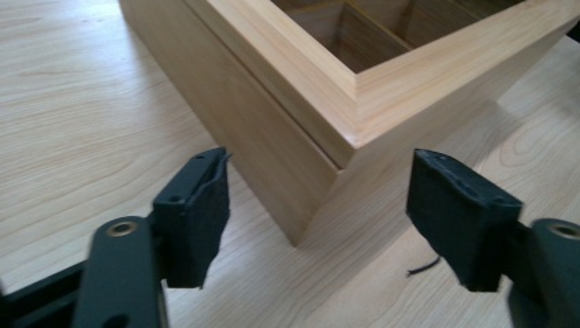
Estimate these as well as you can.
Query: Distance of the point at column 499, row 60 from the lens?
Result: In this image, the depth of the point at column 499, row 60 is roughly 12.5 cm.
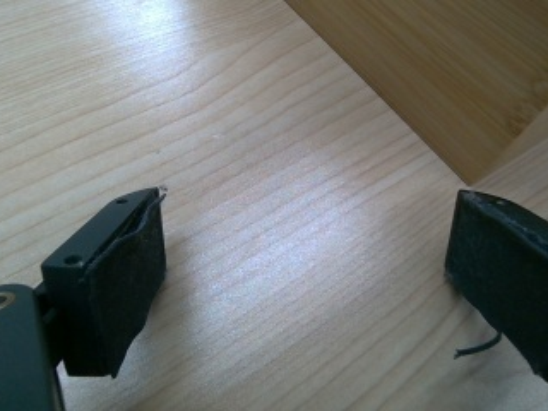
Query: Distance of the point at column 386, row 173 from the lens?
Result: In this image, the depth of the point at column 386, row 173 is roughly 11.6 cm.
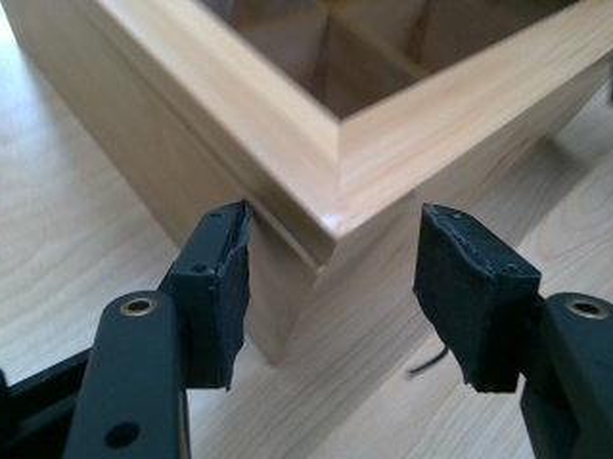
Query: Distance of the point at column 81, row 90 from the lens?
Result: In this image, the depth of the point at column 81, row 90 is roughly 16.9 cm.
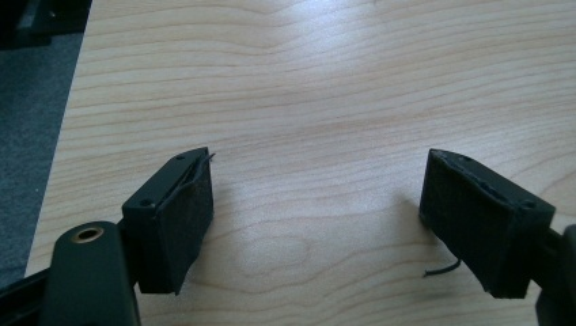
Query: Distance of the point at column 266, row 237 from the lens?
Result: In this image, the depth of the point at column 266, row 237 is roughly 13.1 cm.
